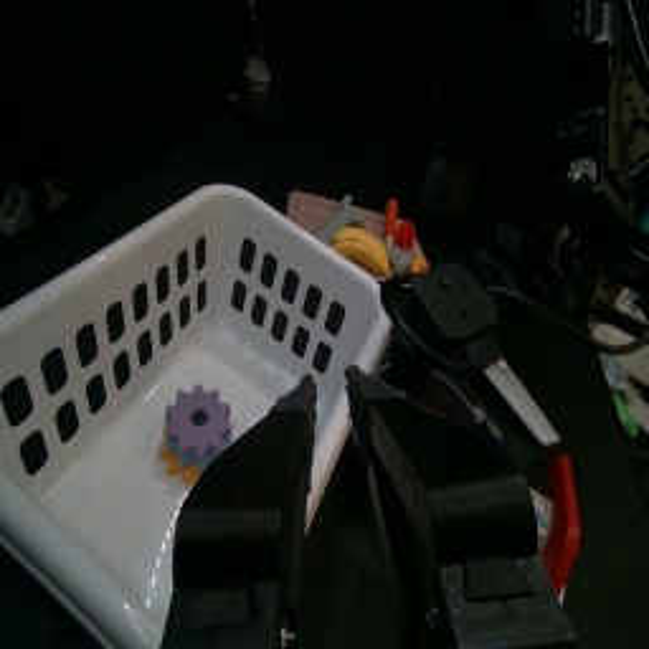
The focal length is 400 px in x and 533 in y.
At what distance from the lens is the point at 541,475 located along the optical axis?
0.44 meters
